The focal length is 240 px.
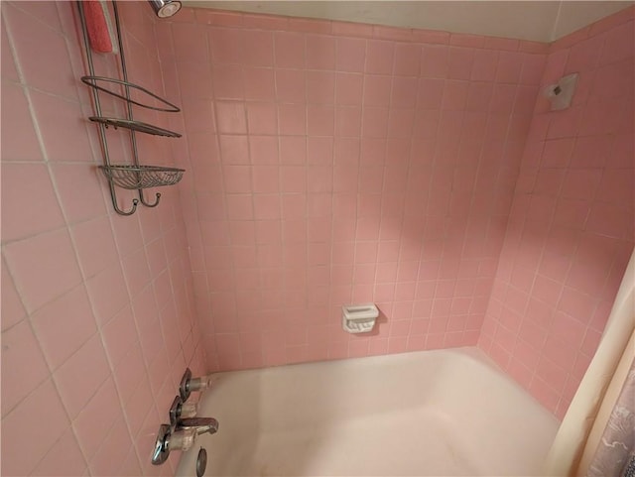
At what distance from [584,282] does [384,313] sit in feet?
2.30

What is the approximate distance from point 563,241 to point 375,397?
1.04m

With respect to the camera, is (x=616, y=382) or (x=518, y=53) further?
(x=518, y=53)

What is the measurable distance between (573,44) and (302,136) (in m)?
0.98

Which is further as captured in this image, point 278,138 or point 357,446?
point 357,446

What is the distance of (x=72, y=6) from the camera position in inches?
15.9

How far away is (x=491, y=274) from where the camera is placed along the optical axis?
3.71ft

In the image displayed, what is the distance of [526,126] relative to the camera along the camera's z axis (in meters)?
0.95

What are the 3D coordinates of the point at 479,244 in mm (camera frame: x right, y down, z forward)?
(740, 27, 1076)

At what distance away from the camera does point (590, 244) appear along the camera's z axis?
77cm

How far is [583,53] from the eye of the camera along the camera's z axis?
781 mm

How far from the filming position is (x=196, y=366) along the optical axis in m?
0.95

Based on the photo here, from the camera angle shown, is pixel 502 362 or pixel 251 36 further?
pixel 502 362

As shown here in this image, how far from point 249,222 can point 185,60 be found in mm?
546

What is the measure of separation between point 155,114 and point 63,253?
0.54m

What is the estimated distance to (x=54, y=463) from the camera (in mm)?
340

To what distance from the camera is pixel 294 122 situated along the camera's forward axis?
0.83 m

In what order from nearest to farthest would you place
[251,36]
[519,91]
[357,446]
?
[251,36] < [519,91] < [357,446]

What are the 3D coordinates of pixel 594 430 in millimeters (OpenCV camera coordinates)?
(684, 475, 582)

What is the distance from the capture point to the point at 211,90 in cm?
77

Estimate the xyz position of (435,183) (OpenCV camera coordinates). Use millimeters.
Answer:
(483, -224, 970)

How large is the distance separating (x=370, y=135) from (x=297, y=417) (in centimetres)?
131

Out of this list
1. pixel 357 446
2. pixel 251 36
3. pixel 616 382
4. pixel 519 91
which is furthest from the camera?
pixel 357 446
